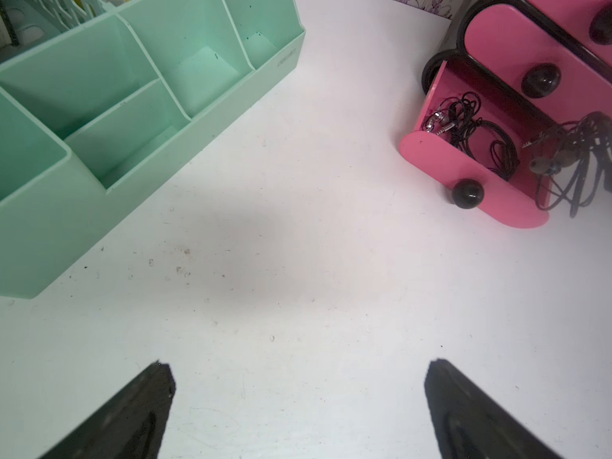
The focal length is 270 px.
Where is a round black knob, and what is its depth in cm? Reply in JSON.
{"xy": [542, 80], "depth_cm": 26.5}
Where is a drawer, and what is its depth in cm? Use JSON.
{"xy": [504, 40], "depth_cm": 27.0}
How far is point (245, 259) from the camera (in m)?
0.236
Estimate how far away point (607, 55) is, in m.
0.237
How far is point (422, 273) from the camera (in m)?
0.277
